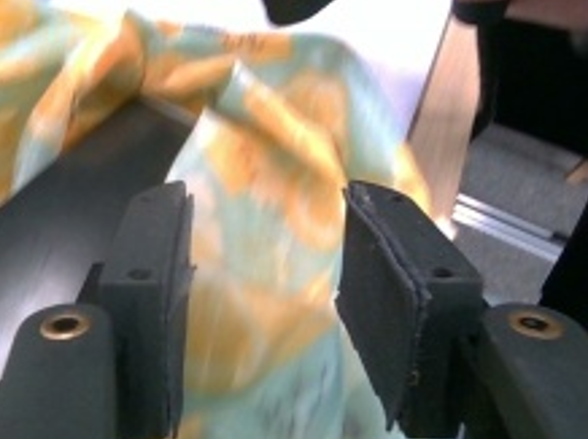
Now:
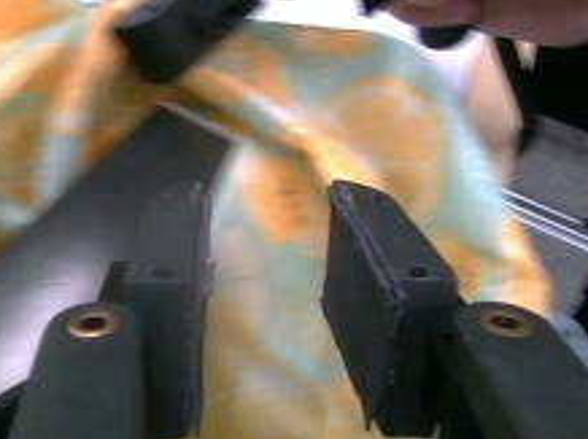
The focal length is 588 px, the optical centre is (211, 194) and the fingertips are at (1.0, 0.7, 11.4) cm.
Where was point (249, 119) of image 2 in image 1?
[229, 116]
